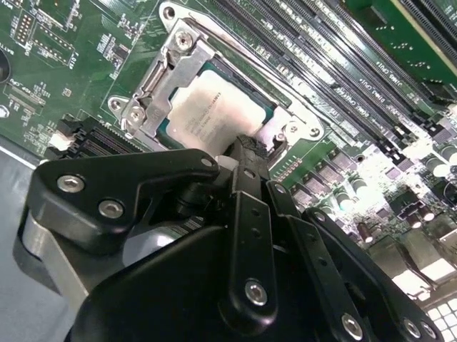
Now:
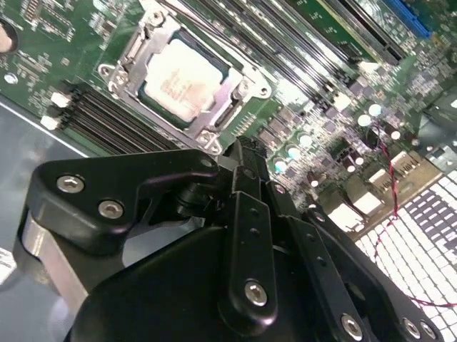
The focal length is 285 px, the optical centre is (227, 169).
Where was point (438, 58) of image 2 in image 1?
out of view
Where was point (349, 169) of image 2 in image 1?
[414, 226]
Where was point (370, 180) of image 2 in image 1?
[438, 238]
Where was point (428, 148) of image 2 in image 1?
out of view
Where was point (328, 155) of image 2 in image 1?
[386, 205]
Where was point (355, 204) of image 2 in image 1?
[422, 269]
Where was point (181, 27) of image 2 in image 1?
[215, 54]
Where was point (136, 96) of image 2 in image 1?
[155, 136]
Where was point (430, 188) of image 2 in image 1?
out of view
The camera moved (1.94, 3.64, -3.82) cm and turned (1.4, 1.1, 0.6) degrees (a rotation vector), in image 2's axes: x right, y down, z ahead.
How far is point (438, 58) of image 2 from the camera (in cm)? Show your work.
In image 1: out of view, so can't triangulate
Depth ≈ 17.8 cm
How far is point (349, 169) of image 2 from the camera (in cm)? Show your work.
In image 1: (414, 226)
Lens distortion: small
With the camera's turn undone = (414, 226) rotated by (-1.4, -1.1, -0.6) degrees = (408, 231)
Shift in y = 231 - 169 = 62 px
Pixels from centre = 231 - 169 = 62 px
Depth = (focal length × move down - pixels from centre × move ahead) / shift = (285 × 3.64 - 62 × (-3.82)) / 62 = (1037.4 - (-236.84)) / 62 = 1274.24 / 62 = 20.6 cm
